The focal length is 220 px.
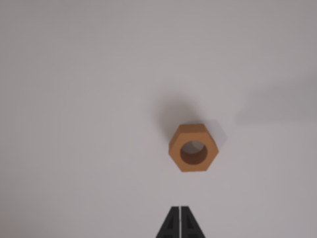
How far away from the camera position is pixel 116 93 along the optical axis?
200mm

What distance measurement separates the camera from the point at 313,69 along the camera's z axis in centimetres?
18.0

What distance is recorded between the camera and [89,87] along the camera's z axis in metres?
0.200

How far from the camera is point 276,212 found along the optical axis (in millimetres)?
235

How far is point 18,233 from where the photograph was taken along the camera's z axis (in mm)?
264

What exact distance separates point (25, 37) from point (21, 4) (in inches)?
0.93

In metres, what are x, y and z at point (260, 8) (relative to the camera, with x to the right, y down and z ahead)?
(0.080, -0.087, 0.168)

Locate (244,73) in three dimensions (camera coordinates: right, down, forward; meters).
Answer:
(0.074, -0.039, 0.186)

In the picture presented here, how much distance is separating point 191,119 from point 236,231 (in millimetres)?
147

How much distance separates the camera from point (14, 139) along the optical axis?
8.74 inches

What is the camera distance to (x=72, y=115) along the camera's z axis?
210 mm

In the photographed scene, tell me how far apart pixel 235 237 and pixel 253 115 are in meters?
0.149

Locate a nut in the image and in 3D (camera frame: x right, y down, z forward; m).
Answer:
(195, 158), at (0.035, 0.037, 0.206)

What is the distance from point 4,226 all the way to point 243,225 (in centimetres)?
26.5

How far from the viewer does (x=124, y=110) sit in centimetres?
20.5
